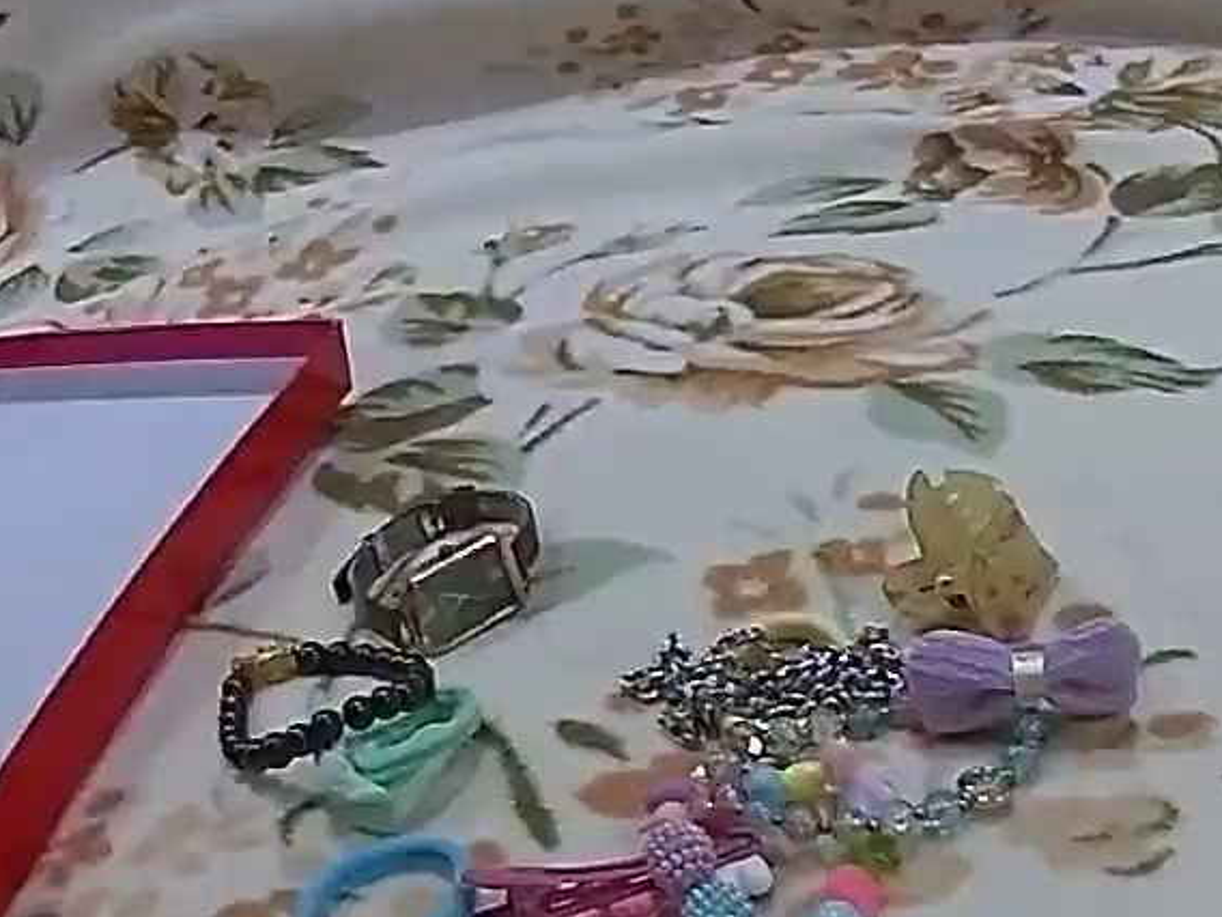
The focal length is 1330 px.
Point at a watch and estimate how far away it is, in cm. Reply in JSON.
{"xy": [444, 569], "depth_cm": 35.2}
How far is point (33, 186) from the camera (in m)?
0.632
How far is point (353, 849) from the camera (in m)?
0.272
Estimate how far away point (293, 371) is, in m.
0.459
